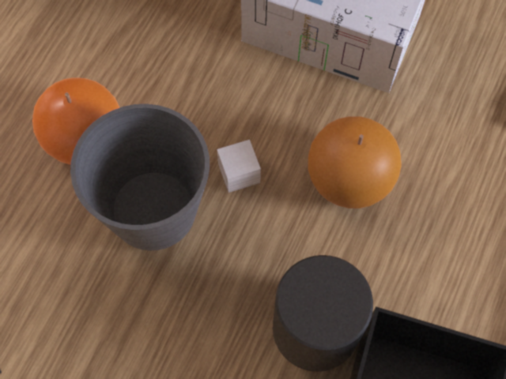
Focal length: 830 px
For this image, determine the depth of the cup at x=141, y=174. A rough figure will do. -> 0.59 meters
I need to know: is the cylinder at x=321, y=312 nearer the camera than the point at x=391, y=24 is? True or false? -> true
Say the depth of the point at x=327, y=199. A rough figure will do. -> 0.57 meters
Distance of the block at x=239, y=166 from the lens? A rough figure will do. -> 0.57 meters
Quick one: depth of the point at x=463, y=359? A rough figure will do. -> 0.53 meters
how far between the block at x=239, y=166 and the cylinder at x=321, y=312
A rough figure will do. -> 0.13 meters
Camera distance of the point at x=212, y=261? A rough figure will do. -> 0.57 meters
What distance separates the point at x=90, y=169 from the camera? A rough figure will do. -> 0.54 meters
